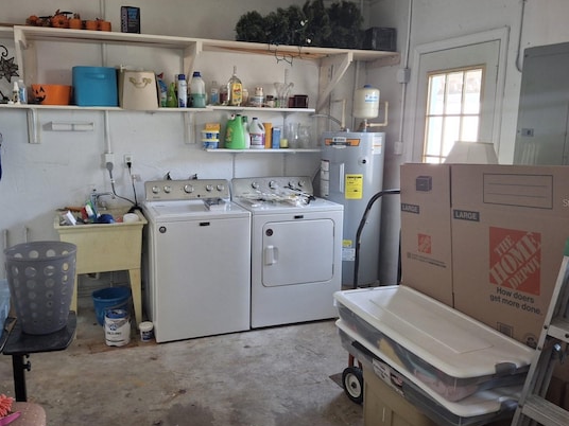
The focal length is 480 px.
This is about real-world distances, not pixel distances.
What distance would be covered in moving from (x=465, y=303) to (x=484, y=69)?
5.86ft

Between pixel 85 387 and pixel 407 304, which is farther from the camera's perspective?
pixel 85 387

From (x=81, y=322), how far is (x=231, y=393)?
57.2 inches

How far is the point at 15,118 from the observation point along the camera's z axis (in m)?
3.31

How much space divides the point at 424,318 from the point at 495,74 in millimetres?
1828

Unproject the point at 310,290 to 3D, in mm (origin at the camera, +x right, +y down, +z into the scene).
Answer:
(192, 580, 3579)

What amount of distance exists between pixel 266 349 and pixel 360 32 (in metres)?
2.55

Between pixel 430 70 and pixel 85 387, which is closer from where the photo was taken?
pixel 85 387

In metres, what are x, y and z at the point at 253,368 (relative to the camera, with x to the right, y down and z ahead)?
(-0.19, 0.95, 2.95)

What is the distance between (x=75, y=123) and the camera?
3449 mm

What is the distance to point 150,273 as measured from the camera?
3342mm

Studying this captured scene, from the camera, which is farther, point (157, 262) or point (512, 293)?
point (157, 262)

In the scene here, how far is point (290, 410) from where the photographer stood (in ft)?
8.35

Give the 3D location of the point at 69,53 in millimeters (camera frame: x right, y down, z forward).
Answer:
(-1562, -1161, 3375)

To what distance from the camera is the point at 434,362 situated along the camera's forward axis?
1.62 meters

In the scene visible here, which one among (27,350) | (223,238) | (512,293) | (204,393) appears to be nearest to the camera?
(27,350)

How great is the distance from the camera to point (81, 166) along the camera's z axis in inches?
139

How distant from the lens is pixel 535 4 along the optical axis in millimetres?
2768

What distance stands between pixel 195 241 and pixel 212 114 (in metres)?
1.19

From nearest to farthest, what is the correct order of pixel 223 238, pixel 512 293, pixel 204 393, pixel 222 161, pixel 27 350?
pixel 27 350 → pixel 512 293 → pixel 204 393 → pixel 223 238 → pixel 222 161

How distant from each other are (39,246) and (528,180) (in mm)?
1887

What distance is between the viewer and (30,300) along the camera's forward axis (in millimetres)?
1610

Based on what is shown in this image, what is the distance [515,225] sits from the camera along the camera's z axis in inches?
70.9
